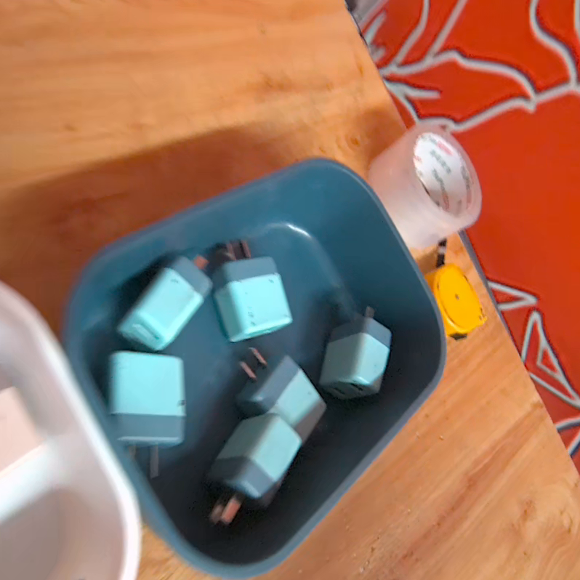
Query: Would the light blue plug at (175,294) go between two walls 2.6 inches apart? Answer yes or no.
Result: yes
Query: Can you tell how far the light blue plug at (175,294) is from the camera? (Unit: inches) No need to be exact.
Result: around 11 inches
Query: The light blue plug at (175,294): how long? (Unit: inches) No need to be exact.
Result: around 2 inches
